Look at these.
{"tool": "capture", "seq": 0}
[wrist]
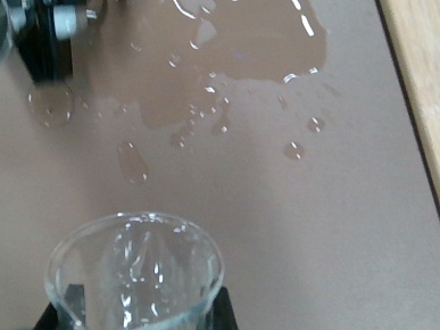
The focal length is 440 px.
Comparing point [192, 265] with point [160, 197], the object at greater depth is point [160, 197].
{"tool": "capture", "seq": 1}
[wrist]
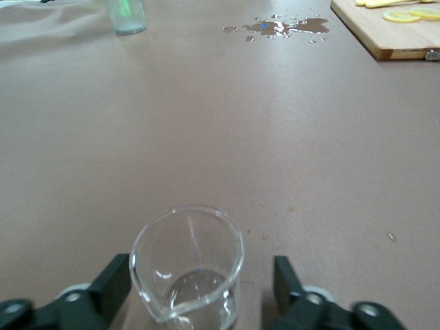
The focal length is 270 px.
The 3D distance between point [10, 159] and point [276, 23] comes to 51 cm.
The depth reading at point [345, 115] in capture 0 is 29 cm.
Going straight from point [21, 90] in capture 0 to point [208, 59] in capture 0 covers 13 cm.
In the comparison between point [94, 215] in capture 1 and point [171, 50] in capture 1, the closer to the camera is point [94, 215] in capture 1.
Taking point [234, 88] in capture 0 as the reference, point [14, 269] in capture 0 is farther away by 5 cm.
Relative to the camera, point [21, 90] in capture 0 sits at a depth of 30 cm.
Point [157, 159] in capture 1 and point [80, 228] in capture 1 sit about 9 cm from each other.
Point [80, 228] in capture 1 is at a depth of 19 cm.
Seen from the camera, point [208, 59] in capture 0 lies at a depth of 28 cm.
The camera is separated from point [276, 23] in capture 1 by 54 cm.
